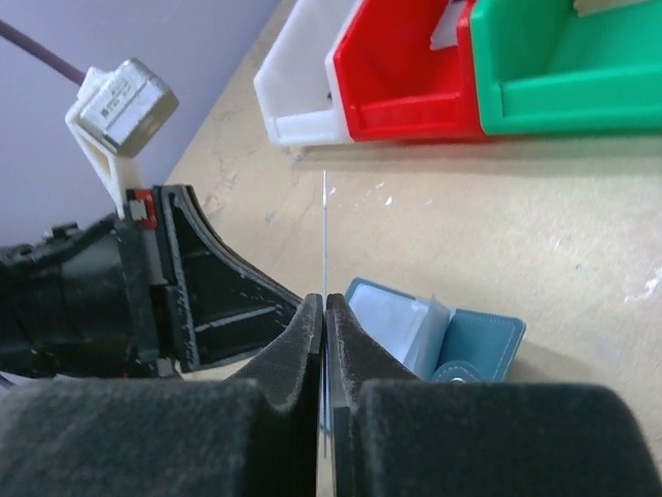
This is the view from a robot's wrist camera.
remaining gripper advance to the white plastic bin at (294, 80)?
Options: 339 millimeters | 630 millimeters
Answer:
339 millimeters
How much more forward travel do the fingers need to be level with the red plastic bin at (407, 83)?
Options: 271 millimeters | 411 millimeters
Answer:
271 millimeters
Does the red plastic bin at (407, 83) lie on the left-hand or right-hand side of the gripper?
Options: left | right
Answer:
right
